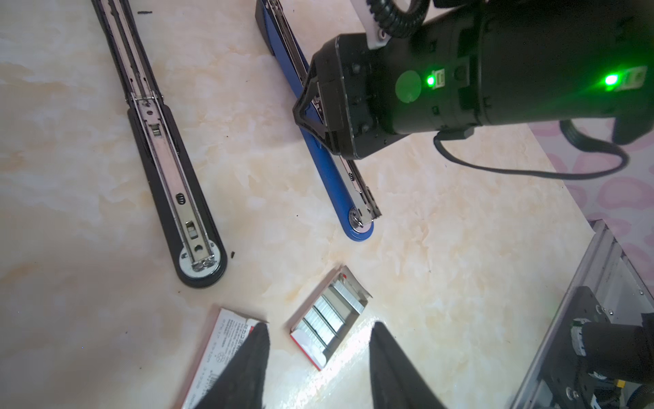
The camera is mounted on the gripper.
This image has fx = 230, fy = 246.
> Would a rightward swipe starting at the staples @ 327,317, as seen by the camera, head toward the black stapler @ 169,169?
no
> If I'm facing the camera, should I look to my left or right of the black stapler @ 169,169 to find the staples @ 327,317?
left
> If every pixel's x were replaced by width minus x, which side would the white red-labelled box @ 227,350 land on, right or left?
right
